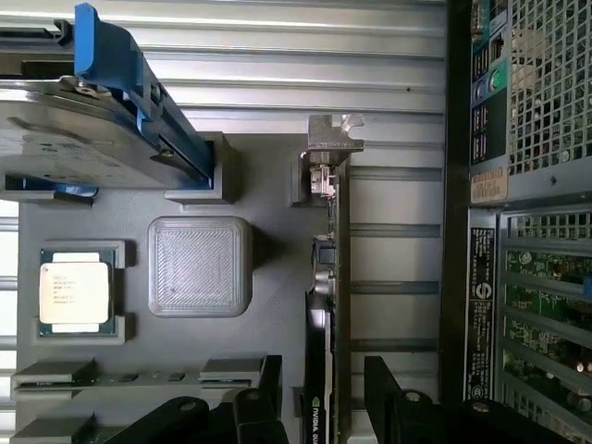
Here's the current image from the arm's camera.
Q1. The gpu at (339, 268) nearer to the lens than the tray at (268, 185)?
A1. yes

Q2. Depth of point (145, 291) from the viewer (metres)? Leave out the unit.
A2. 0.232

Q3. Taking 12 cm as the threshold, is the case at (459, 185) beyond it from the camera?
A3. yes

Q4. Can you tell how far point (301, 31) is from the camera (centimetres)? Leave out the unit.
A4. 24.9

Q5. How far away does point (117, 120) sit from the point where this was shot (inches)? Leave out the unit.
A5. 4.2

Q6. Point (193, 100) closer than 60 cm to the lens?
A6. yes

